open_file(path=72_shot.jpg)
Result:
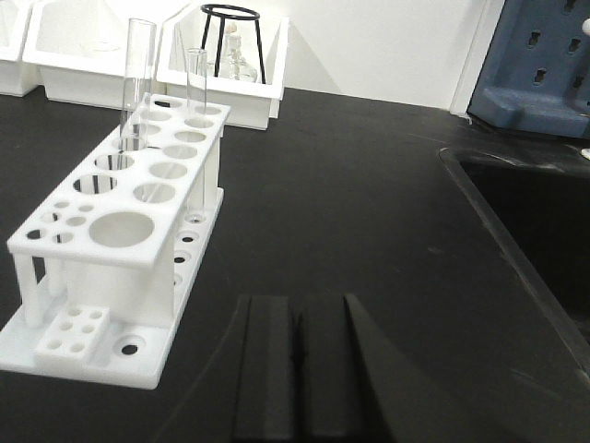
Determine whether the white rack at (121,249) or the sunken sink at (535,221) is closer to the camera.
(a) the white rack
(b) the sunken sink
(a) the white rack
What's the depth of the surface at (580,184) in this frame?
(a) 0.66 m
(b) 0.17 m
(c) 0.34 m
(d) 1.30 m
(a) 0.66 m
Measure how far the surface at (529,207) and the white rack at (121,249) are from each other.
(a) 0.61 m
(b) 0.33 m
(a) 0.61 m
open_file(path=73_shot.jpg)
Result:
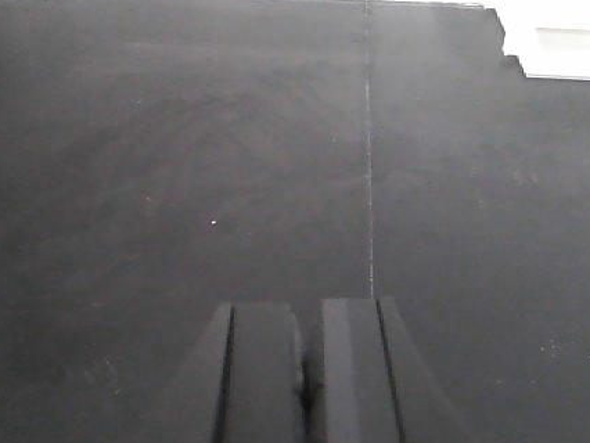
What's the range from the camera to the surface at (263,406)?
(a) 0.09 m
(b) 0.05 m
(a) 0.09 m
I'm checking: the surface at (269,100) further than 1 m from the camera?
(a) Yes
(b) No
(b) No
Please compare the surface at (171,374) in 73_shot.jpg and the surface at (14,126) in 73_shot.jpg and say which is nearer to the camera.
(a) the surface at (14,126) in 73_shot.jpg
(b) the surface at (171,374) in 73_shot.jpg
(b) the surface at (171,374) in 73_shot.jpg
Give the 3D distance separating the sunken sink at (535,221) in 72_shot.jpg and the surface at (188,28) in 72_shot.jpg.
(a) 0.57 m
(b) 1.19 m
(a) 0.57 m
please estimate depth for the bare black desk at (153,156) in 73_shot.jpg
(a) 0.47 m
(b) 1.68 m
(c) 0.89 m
(a) 0.47 m
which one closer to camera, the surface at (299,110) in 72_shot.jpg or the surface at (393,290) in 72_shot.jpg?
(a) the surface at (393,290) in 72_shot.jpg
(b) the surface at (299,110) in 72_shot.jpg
(a) the surface at (393,290) in 72_shot.jpg
